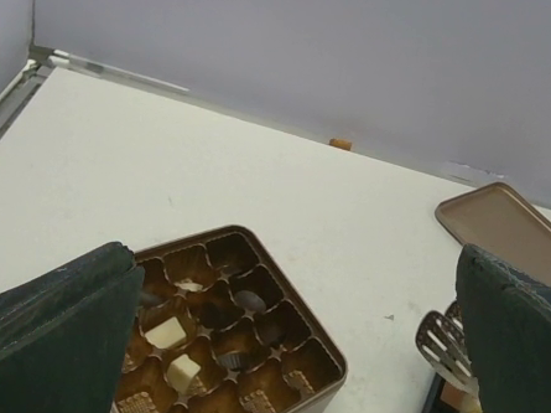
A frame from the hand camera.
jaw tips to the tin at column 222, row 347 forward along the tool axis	103 millimetres
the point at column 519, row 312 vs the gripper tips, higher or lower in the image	lower
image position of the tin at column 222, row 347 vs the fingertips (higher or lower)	lower
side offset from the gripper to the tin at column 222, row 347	71 millimetres to the left
